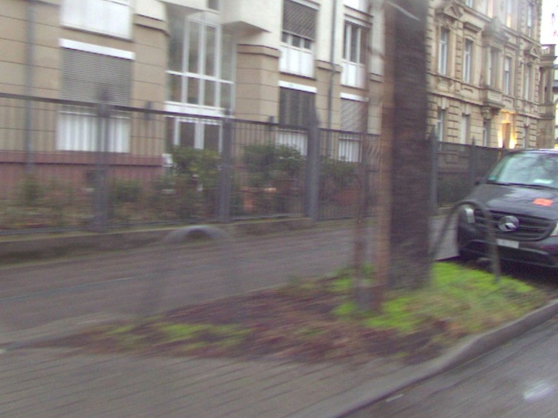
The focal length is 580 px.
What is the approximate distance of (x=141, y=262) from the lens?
23.7ft

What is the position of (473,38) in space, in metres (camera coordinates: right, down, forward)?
(10.43, -8.86, 32.01)

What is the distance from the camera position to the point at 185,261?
7.46m

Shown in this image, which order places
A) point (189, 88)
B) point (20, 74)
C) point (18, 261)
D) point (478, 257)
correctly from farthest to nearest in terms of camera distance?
point (189, 88)
point (20, 74)
point (478, 257)
point (18, 261)

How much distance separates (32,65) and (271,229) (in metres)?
6.91

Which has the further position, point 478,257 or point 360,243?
point 478,257

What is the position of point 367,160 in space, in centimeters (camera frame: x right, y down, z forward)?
(81, -44, 547)

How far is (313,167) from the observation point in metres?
11.7

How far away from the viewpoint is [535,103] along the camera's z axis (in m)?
39.2

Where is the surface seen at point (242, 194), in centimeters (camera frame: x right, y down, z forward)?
(-69, -26, 1092)

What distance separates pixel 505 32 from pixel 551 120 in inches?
751

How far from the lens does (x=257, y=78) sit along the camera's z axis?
746 inches

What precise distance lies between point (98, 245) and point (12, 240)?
48.2 inches

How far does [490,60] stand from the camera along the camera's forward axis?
32997 millimetres

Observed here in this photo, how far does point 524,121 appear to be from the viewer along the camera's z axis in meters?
37.9

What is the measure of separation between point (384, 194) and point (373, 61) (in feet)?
4.73

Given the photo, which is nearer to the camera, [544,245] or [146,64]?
[544,245]

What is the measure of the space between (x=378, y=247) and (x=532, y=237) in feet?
14.1

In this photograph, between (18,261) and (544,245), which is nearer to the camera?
(18,261)

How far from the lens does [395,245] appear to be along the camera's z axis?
610 centimetres

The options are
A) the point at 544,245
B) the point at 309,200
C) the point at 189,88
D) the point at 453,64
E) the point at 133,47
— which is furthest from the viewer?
the point at 453,64

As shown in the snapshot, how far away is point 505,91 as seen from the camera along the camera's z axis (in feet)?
113

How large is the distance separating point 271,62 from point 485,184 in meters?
11.4
